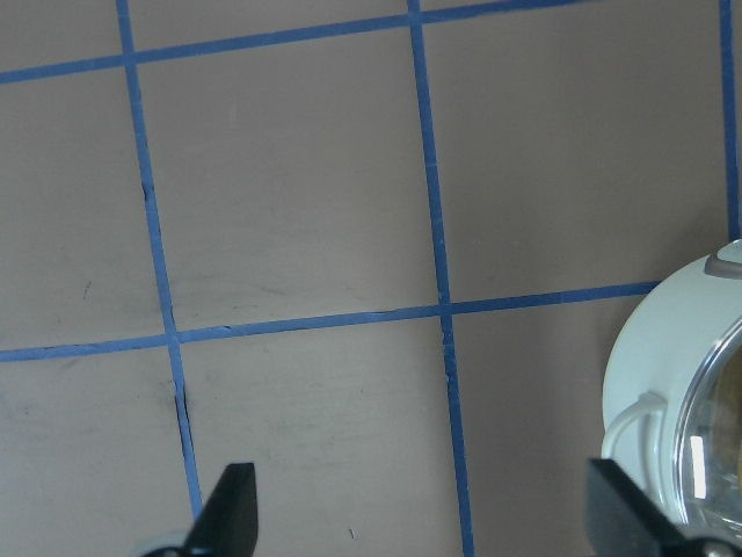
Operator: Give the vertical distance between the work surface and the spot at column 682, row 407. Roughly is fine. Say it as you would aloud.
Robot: one hundred thirty-one millimetres
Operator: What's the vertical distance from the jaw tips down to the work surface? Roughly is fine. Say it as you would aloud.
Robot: two hundred ninety-six millimetres
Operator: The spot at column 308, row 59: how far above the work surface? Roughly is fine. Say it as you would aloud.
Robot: zero millimetres
